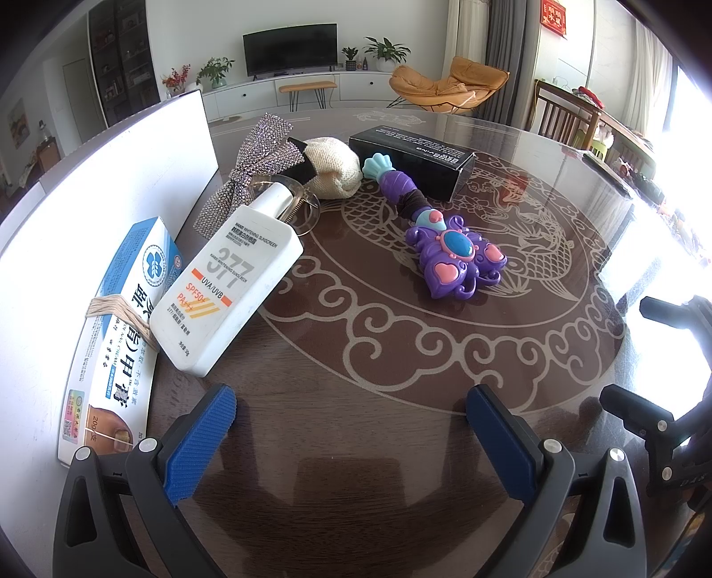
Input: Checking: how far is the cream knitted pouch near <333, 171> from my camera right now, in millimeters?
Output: 169 mm
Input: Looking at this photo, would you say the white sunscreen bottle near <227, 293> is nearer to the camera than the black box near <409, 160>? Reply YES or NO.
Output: YES
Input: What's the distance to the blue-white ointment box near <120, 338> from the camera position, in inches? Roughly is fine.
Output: 4 in
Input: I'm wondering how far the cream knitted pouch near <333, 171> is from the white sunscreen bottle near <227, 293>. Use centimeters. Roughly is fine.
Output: 11 cm
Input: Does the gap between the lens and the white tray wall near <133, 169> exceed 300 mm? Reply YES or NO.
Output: NO
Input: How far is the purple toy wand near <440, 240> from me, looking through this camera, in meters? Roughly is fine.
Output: 0.14 m
